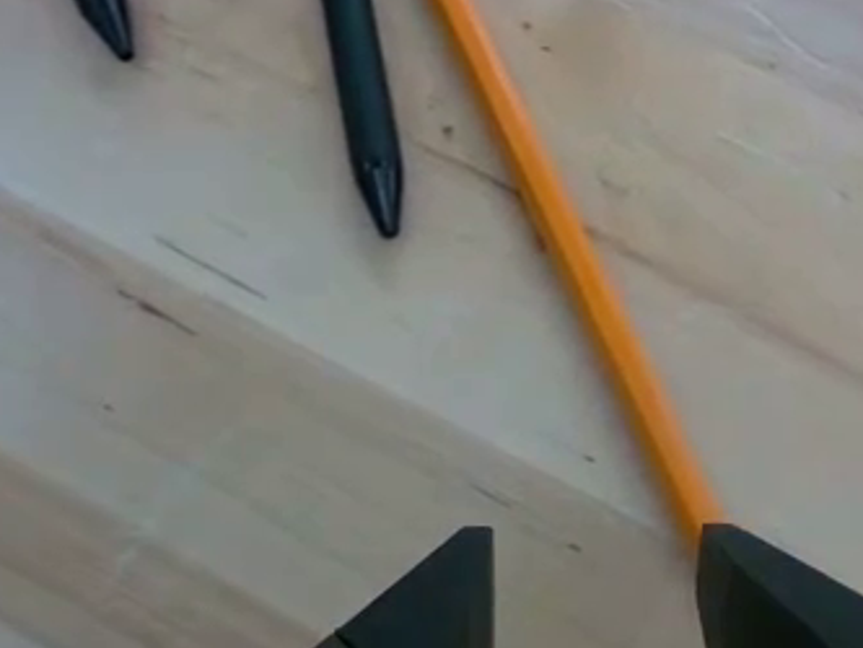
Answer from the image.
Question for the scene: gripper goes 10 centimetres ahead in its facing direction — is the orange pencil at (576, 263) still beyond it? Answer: Nope
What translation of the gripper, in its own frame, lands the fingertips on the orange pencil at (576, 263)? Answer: Left 0.2 centimetres, up 2.9 centimetres, forward 6.3 centimetres
